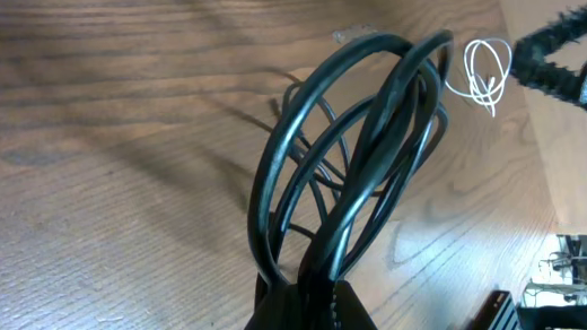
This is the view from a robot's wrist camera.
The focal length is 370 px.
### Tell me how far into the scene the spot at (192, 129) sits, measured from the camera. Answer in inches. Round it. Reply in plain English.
Relative to the camera, the spot at (192, 129) sits at a depth of 11in.

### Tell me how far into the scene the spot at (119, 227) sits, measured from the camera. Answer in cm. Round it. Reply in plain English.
The spot at (119, 227) has a depth from the camera of 24cm.

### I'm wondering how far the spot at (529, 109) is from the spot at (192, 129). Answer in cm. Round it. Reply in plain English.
The vector from the spot at (192, 129) to the spot at (529, 109) has a length of 77cm.

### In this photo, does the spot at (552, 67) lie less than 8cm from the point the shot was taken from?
no

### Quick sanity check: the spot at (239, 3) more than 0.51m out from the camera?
no

